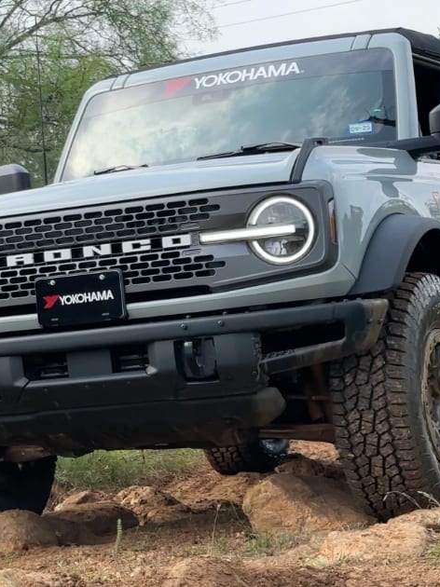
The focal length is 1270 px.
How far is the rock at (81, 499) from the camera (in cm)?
587.1
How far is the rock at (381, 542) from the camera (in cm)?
393.2
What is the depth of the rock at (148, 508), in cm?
578.5
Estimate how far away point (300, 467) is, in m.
6.230
